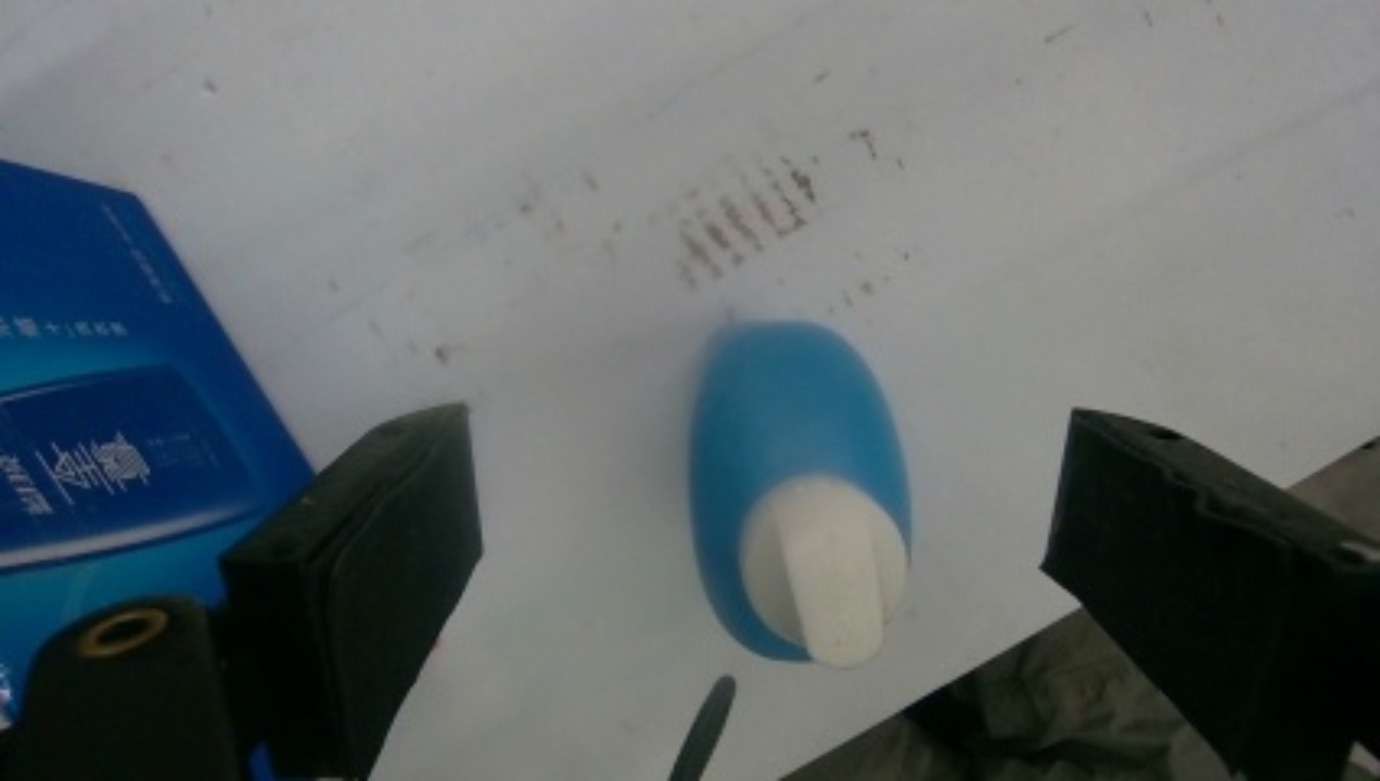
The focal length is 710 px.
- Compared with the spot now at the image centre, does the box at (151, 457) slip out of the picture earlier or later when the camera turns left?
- Later.
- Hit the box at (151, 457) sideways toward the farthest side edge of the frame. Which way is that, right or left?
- Right.
